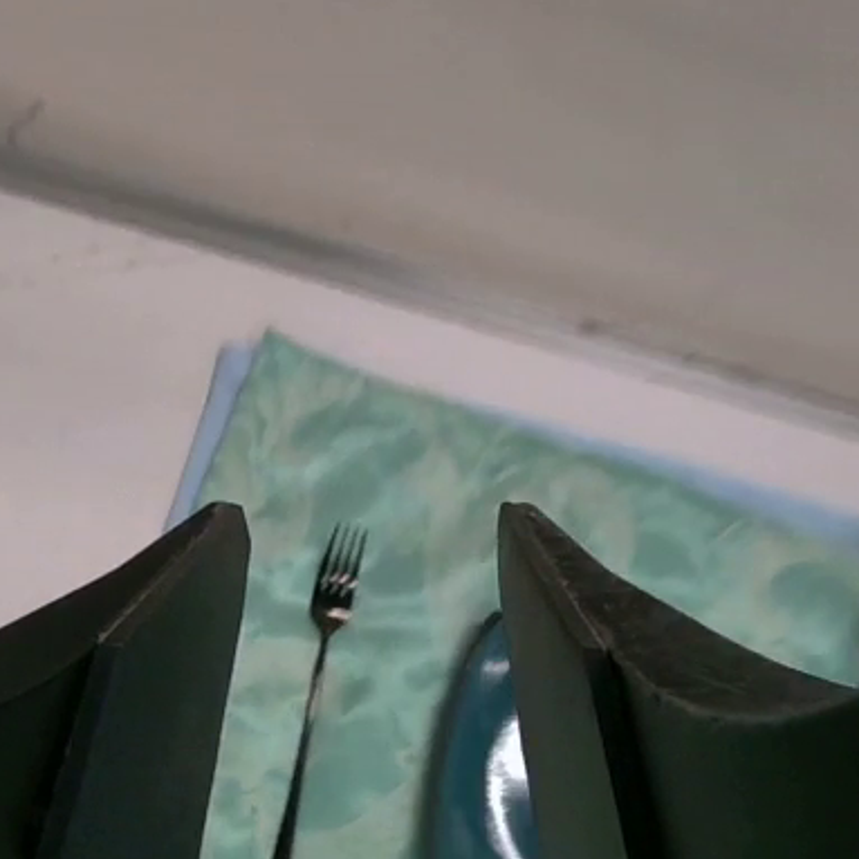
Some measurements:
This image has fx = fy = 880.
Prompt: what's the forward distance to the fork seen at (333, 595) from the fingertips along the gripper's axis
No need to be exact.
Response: ~157 mm

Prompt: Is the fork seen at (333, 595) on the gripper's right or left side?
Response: Left

